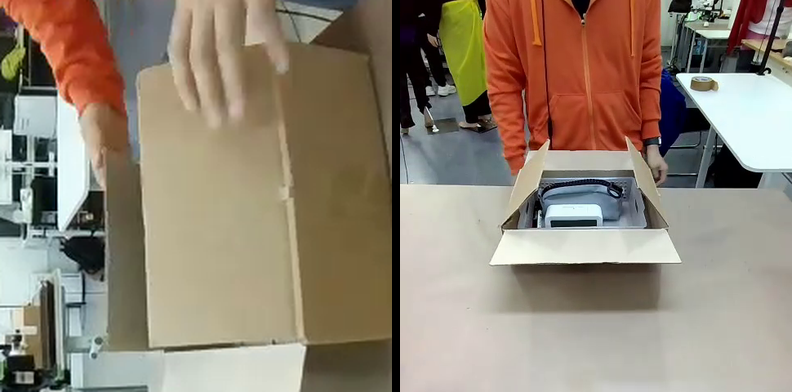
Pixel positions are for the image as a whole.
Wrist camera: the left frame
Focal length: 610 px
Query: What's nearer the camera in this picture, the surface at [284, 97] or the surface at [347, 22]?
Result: The surface at [284, 97].
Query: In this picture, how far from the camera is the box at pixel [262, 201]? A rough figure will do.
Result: About 0.49 m.
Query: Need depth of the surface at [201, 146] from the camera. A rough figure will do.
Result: About 0.53 m.
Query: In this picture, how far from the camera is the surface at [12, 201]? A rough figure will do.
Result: About 4.68 m.
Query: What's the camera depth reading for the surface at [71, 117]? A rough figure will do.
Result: About 2.13 m.
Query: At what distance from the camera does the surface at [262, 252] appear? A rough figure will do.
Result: About 0.48 m.
